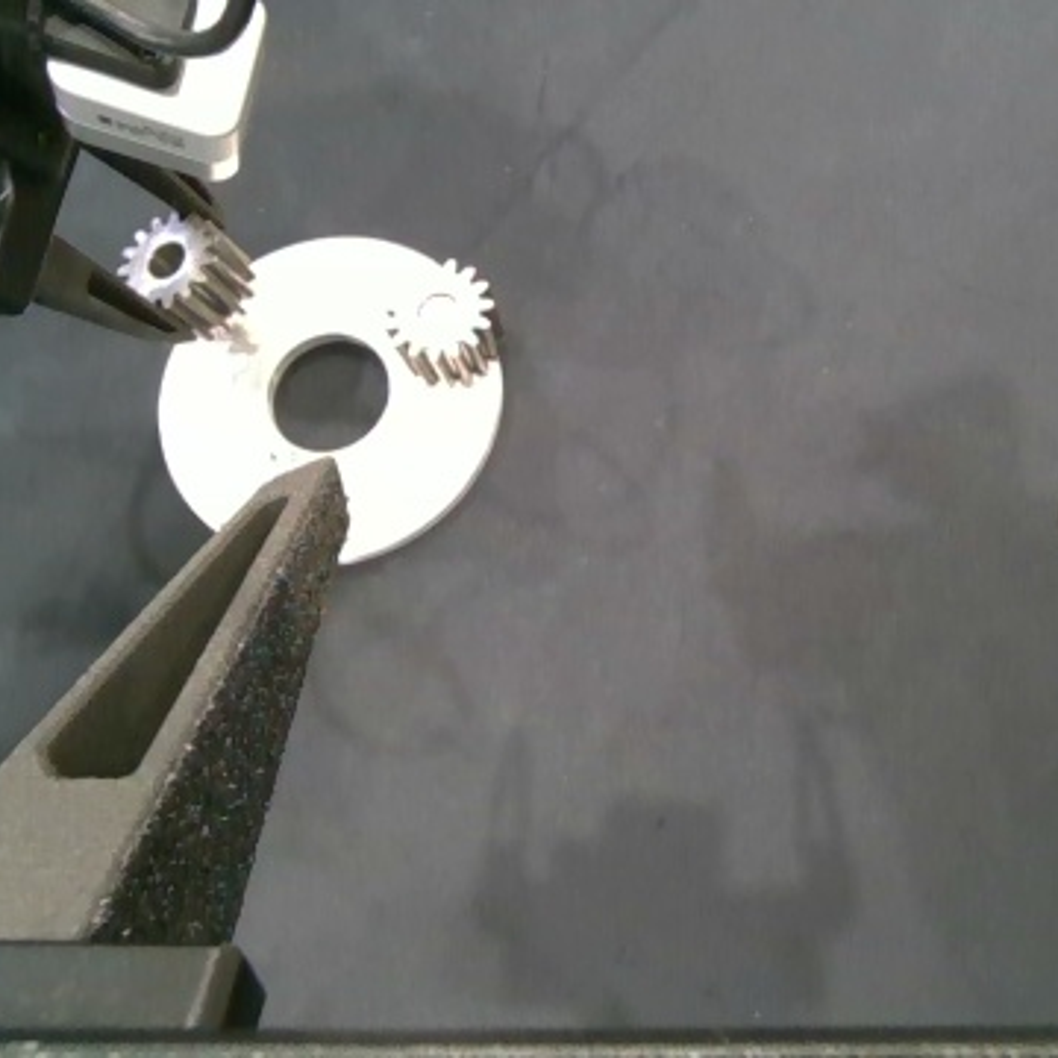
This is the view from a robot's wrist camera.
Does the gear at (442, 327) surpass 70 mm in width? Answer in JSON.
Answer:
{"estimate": false}
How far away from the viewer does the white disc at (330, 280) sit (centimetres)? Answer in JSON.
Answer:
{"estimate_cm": 39}
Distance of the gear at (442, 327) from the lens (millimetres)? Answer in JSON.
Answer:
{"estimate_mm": 368}
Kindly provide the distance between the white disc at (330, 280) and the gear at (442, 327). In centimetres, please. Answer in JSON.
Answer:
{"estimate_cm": 6}
